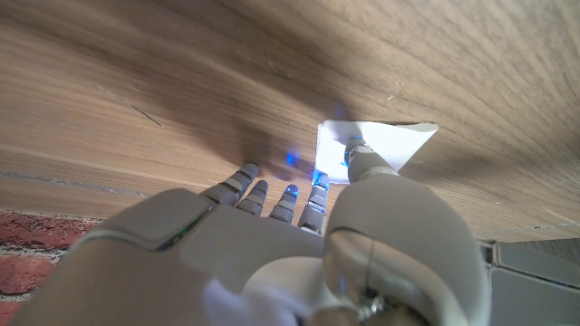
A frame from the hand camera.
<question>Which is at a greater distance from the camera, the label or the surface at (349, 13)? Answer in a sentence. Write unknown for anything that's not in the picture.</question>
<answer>In this photo, of the label and the surface at (349, 13), the more distant one is the label.</answer>
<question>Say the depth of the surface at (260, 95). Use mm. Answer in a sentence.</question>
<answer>The surface at (260, 95) sits 117 mm from the camera.</answer>
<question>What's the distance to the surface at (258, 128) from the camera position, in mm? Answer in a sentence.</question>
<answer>The scene depth at the surface at (258, 128) is 139 mm.</answer>
